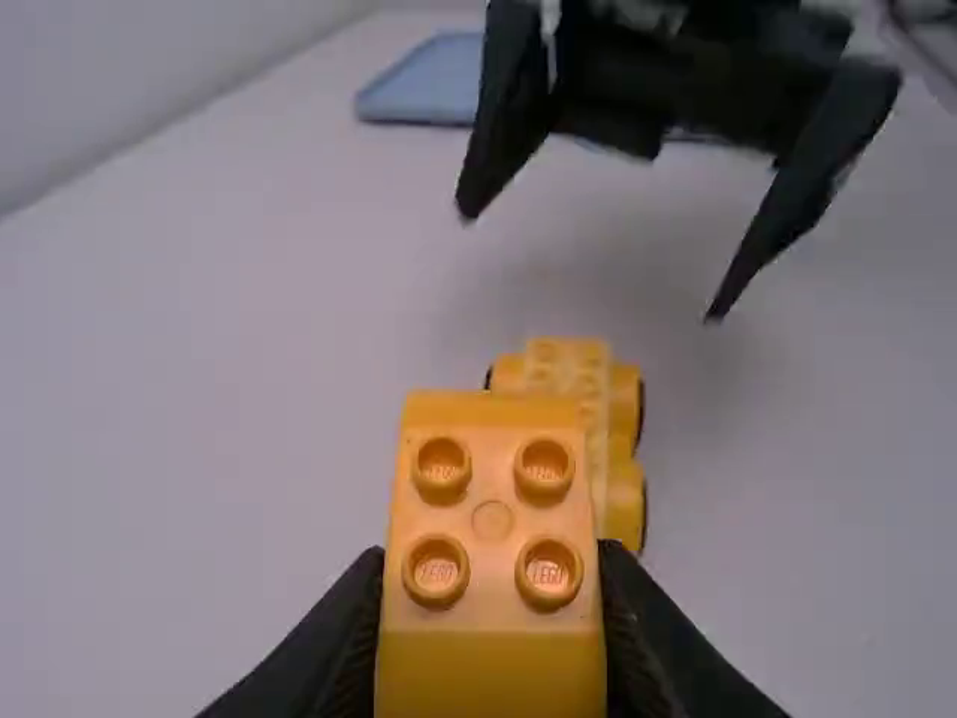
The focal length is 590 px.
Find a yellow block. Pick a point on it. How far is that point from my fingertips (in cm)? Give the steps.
Where the fingertips would meet: pixel (494, 576), depth ≈ 9.5 cm
Yellow block: pixel (489, 627), depth ≈ 8.1 cm
Forward = object depth - fingertip depth = 8.1 - 9.5 = -1.4 cm
Right of the fingertips ≈ -0.1 cm
Down from the fingertips ≈ 0.2 cm
Straight-line distance = √(forward² + right² + down²) = √((-1.4)² + (-0.1)² + 0.2²) = 1.4 cm
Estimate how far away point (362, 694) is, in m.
0.077
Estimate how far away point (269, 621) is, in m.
0.185
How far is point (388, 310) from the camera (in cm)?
30.7
